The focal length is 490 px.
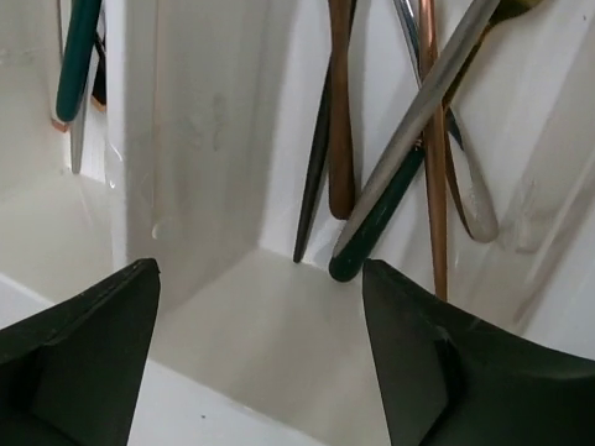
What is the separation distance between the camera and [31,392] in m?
0.072

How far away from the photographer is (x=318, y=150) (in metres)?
0.220

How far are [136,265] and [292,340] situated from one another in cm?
10.3

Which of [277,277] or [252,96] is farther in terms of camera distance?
[277,277]

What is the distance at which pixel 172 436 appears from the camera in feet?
1.328

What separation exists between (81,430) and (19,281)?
0.167m

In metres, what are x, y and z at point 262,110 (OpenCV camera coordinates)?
(-0.017, -0.054, 0.229)

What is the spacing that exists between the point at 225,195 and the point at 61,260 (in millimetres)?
92

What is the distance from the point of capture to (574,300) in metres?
0.214

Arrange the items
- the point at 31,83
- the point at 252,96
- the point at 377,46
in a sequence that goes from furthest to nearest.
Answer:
the point at 31,83 → the point at 252,96 → the point at 377,46

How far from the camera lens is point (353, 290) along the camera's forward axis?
9.83 inches

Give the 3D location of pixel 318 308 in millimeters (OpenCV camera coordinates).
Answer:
(10, 41, 237)

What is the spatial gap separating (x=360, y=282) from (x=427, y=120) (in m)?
0.094

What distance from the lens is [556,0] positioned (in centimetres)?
16.8

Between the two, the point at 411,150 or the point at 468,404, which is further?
the point at 411,150

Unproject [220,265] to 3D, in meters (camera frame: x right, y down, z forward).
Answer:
(-0.039, 0.021, 0.247)

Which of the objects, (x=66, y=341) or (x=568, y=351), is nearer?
(x=66, y=341)

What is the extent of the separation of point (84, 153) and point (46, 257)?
83 millimetres

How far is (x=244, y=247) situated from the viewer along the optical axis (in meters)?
0.262

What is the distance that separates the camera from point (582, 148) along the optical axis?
0.611ft

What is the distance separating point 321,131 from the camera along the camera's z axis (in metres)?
0.214

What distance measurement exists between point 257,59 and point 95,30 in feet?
0.288

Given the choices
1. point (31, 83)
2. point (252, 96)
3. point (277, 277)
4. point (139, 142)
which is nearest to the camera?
point (139, 142)
